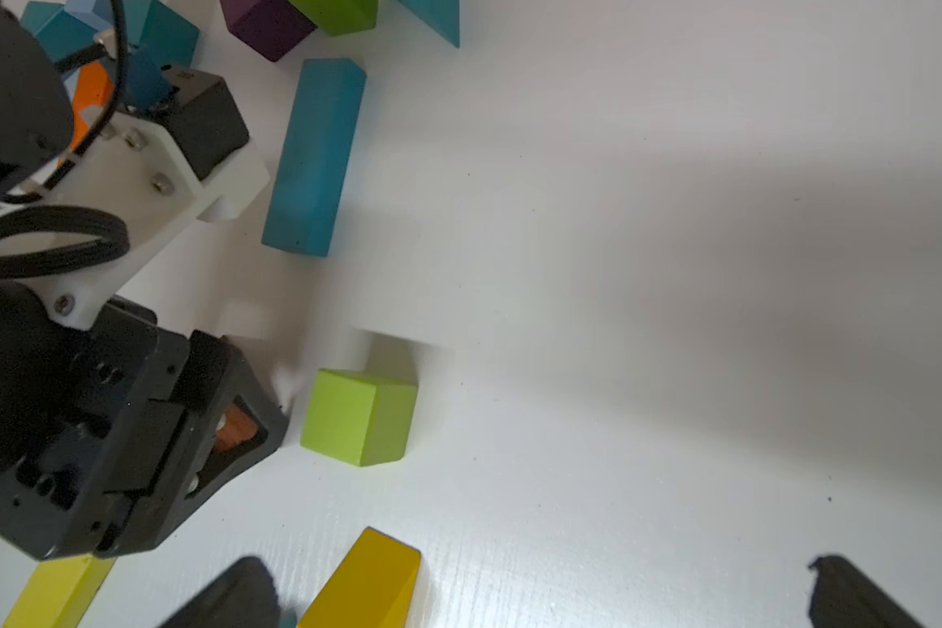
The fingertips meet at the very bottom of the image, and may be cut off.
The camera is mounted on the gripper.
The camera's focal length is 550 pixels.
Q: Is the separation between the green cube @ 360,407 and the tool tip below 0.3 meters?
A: yep
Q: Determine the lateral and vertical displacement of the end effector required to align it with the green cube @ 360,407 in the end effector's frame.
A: left by 0.065 meters, down by 0.045 meters
